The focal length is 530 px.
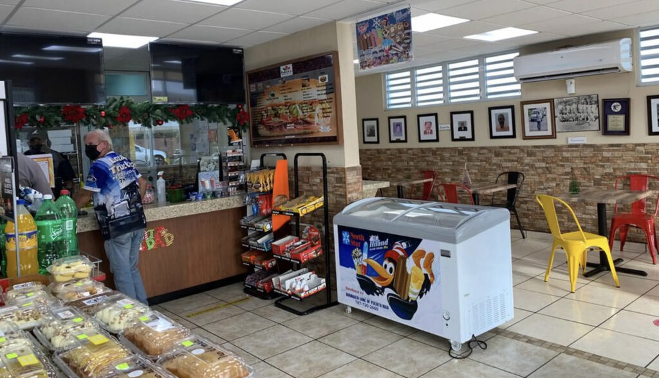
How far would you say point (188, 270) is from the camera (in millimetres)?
5633

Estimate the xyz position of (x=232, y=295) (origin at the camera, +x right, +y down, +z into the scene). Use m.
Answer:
(-1.01, 1.11, 5.59)

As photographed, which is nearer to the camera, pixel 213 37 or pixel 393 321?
pixel 393 321

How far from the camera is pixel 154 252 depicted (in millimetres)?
5363

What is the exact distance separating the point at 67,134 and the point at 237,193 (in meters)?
2.01

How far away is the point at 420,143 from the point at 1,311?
7982mm

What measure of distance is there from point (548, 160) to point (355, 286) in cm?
456

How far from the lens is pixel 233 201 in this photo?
5.75 meters

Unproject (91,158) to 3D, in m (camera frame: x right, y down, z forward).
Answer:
(-2.05, -0.27, 4.60)

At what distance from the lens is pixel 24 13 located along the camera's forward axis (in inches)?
171

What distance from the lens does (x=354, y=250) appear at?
14.8ft

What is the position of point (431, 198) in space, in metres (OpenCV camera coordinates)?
(1.78, 0.17, 9.34)

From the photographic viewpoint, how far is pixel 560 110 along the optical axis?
24.8 feet

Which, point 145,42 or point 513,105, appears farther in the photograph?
point 513,105

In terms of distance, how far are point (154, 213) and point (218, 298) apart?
3.64 ft

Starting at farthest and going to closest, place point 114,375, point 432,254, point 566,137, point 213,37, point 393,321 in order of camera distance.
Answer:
point 566,137 > point 213,37 > point 393,321 > point 432,254 > point 114,375

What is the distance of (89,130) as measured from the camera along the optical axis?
6.57 meters

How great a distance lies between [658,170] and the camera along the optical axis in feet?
22.3

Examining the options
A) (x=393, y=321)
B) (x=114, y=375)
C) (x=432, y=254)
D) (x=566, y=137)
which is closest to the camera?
(x=114, y=375)

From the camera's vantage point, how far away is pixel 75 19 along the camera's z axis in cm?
462

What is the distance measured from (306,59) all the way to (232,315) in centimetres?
264

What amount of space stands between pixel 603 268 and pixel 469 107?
375 centimetres

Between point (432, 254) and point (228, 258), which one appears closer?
point (432, 254)
